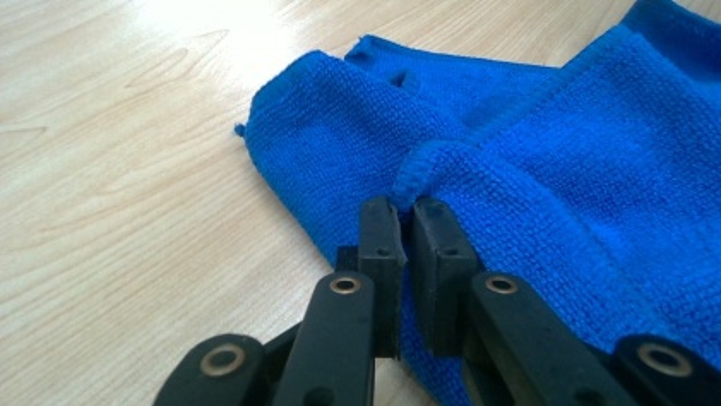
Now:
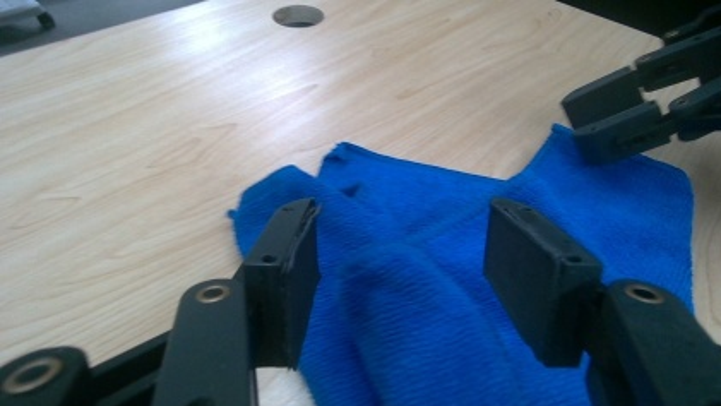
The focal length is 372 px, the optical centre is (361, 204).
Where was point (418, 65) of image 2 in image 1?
out of view
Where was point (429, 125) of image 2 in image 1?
[461, 16]
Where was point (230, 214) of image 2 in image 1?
[241, 131]
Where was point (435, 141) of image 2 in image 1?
[472, 32]
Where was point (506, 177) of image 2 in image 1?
[562, 64]
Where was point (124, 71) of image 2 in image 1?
out of view
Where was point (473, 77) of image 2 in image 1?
out of view
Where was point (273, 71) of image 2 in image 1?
out of view
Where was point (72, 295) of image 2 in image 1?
[59, 242]
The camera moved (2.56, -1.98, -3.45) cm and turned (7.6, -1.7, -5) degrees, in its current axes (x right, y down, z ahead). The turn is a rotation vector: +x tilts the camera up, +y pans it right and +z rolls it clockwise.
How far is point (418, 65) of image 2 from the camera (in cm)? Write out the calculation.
In image 1: out of view, so can't triangulate
Depth by eye ≈ 31.1 cm
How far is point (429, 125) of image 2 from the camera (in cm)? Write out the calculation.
In image 1: (461, 16)
Lens distortion: small
Corrected for the turn = (461, 16) rotated by (-7.6, 1.7, 5) degrees = (480, 82)
Disparity in x = 480 − 429 = 51 px
Pixels from centre = 480 − 361 = 119 px
Depth = (focal length × move right − pixels from centre × move ahead) ÷ disparity = (372 × 2.56 − 119 × (-3.45)) ÷ 51 = (952.32 − (-410.55)) ÷ 51 = 1362.87 ÷ 51 = 26.7 cm
